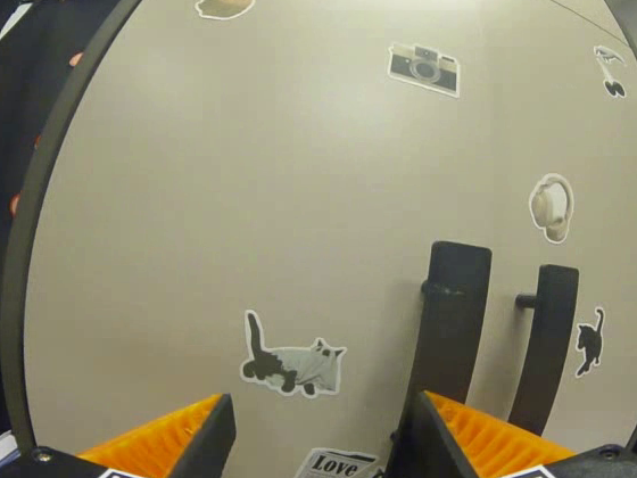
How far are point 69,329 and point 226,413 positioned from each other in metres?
0.086

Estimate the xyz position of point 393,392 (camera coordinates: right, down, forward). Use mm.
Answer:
(36, 85, 160)

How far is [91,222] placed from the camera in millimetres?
147

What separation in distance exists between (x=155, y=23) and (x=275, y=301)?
0.634 feet

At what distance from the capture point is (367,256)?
0.166 meters

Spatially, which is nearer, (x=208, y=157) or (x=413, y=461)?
(x=413, y=461)

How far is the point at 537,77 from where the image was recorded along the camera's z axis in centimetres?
20.2

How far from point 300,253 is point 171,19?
0.573 ft

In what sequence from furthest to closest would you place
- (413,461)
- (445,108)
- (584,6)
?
(584,6)
(445,108)
(413,461)

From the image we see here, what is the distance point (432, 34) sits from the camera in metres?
0.192

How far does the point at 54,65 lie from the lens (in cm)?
56.3

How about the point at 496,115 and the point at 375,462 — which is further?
the point at 496,115

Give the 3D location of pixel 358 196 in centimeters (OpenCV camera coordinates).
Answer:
(1.9, -2.3, 16.9)

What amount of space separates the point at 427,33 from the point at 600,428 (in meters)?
0.350

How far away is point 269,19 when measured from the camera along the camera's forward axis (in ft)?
0.578

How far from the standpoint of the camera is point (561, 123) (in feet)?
0.652

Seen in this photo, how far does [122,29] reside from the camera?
0.527 ft

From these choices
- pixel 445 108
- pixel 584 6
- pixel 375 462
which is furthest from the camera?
pixel 584 6

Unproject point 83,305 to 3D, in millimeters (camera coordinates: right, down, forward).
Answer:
(-109, 36, 141)

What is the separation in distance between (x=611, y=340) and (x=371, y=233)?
20.1 cm

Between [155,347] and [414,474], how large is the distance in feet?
0.428

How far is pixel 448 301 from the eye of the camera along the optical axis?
5.39 inches

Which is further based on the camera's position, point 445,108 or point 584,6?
point 584,6
